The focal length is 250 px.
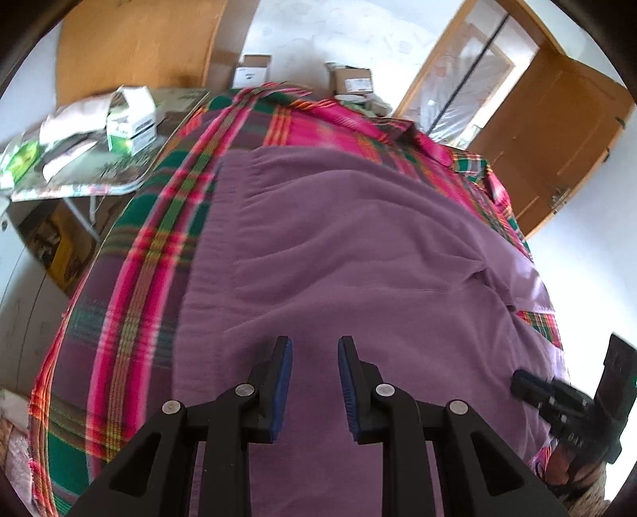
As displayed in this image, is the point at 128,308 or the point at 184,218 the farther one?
the point at 184,218

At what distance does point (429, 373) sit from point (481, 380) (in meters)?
0.077

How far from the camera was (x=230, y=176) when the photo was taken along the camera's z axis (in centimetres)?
19.6

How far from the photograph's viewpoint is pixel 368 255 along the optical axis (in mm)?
198

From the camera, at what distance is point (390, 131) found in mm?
394

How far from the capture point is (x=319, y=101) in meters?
0.396

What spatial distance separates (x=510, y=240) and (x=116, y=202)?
2.685ft

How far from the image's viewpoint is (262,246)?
0.544ft

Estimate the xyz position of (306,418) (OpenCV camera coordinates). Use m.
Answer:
(-0.005, 0.077, 0.119)

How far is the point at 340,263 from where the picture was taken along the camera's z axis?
18.3 centimetres

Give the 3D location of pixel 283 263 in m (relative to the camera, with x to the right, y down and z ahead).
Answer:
(-0.022, -0.011, 0.164)

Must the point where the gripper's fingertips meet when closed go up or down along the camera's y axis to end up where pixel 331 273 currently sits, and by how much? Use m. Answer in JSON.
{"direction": "up", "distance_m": 0.039}

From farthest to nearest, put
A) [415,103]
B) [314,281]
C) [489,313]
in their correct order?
[415,103], [489,313], [314,281]

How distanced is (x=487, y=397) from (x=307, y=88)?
125.7 centimetres

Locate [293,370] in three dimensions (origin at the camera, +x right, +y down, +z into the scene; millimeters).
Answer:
(-12, 51, 130)

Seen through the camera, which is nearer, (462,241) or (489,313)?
(489,313)

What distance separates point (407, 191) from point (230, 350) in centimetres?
25.7

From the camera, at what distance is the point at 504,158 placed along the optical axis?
1146mm

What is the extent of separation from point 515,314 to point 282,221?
314mm

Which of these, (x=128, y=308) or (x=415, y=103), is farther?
(x=415, y=103)

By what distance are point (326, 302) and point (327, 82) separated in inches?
54.95

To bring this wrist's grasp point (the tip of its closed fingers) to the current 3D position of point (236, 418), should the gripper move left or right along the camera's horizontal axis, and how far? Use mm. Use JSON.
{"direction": "left", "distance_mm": 23}

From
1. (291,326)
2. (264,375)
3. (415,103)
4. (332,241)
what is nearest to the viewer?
(264,375)

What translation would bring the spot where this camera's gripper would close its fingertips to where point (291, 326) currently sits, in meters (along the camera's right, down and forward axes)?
(-0.014, -0.007, 0.010)

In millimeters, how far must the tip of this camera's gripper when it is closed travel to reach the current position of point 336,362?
22

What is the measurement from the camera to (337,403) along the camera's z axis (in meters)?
0.128

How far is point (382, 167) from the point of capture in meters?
0.271
